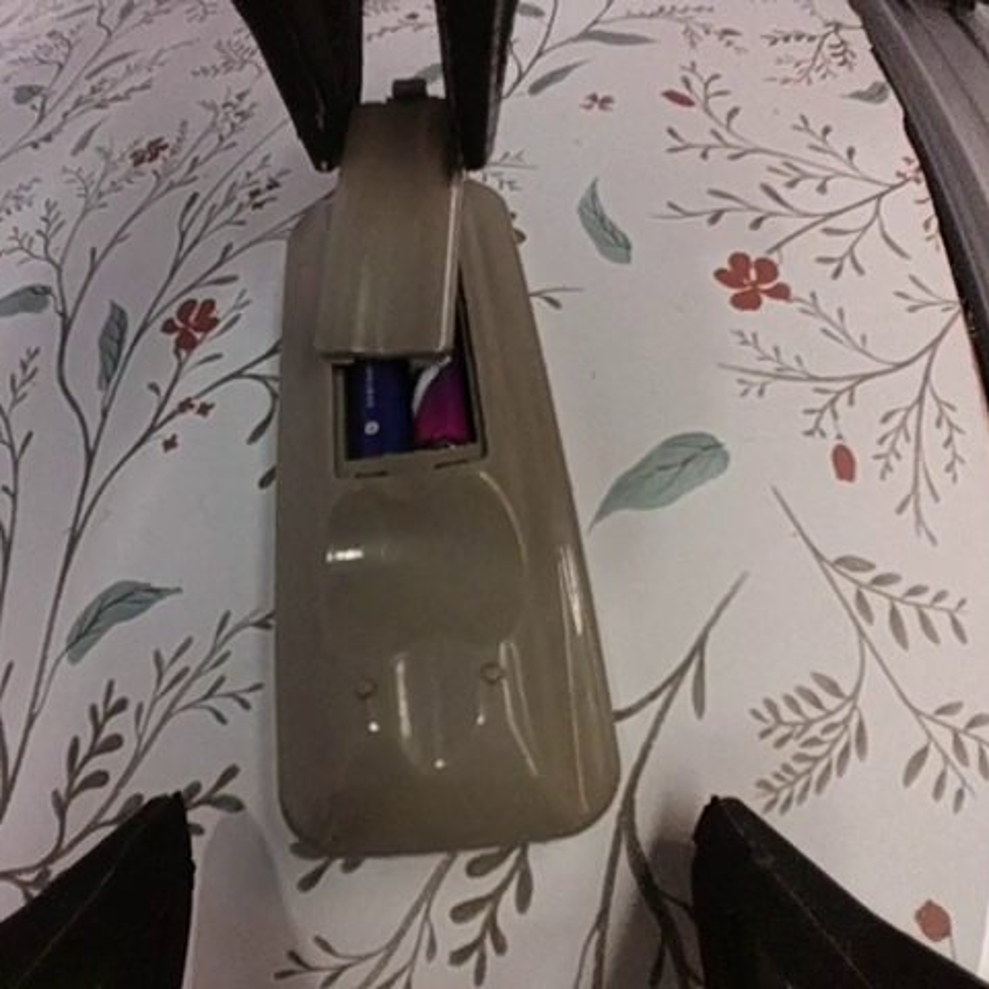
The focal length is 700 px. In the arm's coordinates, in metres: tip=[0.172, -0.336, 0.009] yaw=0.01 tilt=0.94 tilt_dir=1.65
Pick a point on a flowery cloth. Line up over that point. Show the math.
Flowery cloth: at (46, 196)
Going straight down, the gripper lands at: (443, 840)
Error right in the picture ≈ -0.134 m
Error up in the picture ≈ 0.179 m
Picture right, in the arm's axes = (cos(yaw), sin(yaw)) = (cos(0.01), sin(0.01)) = (1.000, 0.010)
Picture up, in the arm's axes = (-sin(yaw), cos(yaw)) = (-0.010, 1.000)
Move = error right × picture right + error up × picture up = -0.134 × (1.000, 0.010) + 0.179 × (-0.010, 1.000) = (-0.136, 0.178) m
Goal = tip + move = (0.172, -0.336) + (-0.136, 0.178) = (0.036, -0.158) m
Length of the move = √((-0.136)² + 0.178²) = 0.224 m
Lined up to begin with (within 0.02 m)? 0.224 ≥ 0.02, so no
